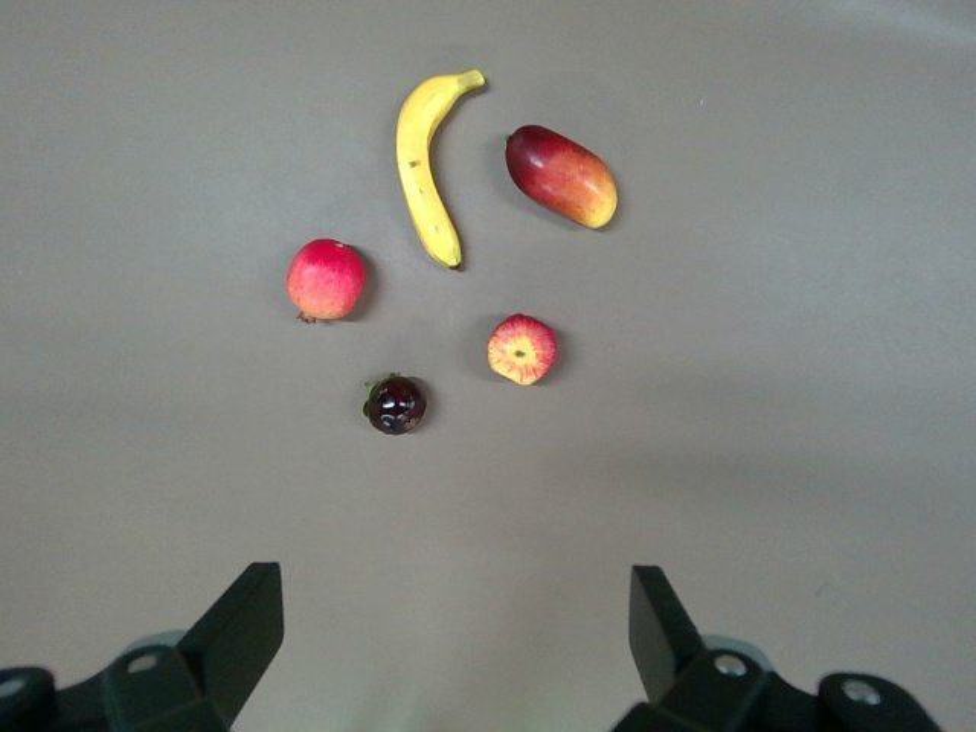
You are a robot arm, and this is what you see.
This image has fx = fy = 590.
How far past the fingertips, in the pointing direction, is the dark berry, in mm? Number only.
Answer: 430
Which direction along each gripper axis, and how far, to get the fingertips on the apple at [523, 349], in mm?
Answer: 39 to the right; 48 up; 404 forward
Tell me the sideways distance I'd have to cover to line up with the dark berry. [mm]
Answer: 89 to the left
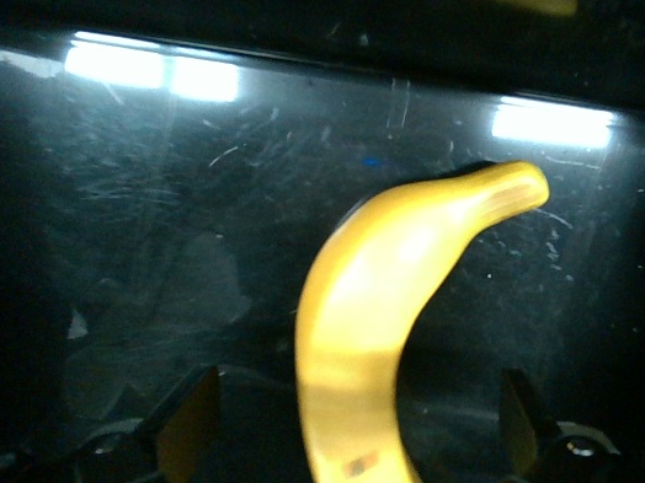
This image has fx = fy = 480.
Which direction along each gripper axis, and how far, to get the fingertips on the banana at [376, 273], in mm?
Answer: 6 to the right; 46 up; 15 back
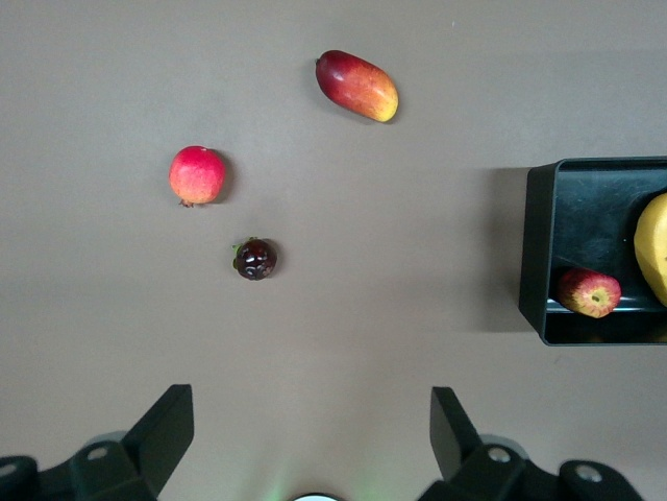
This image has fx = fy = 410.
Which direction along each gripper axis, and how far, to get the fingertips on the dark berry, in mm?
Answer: 106 to the left; 21 up; 417 forward
